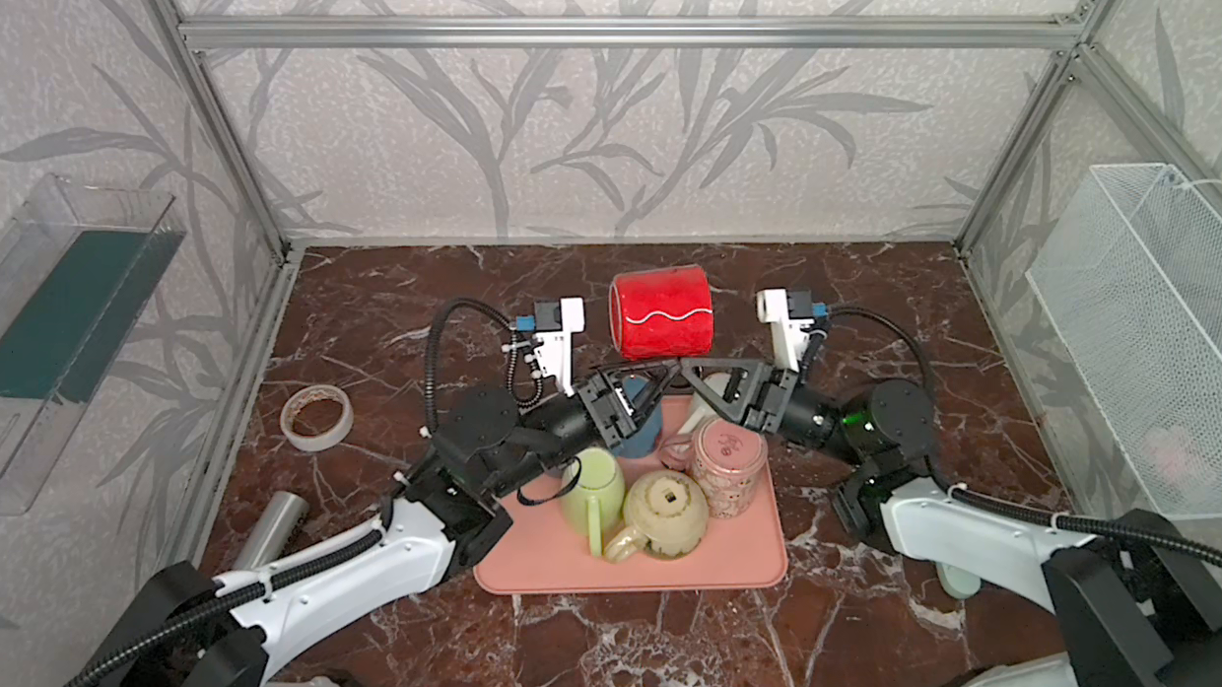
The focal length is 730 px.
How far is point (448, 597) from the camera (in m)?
0.864
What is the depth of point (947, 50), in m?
1.020
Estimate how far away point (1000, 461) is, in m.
0.985
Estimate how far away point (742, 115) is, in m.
1.108
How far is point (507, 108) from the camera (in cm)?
108.7
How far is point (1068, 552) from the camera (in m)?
0.473
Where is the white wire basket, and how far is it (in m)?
(1206, 377), 0.651 m
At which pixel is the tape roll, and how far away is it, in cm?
(331, 438), 98.4 cm
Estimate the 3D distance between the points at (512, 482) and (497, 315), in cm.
15.2
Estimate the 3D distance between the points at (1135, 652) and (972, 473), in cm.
56.2
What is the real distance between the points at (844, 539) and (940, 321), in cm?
41.9
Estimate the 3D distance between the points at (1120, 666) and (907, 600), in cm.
44.7
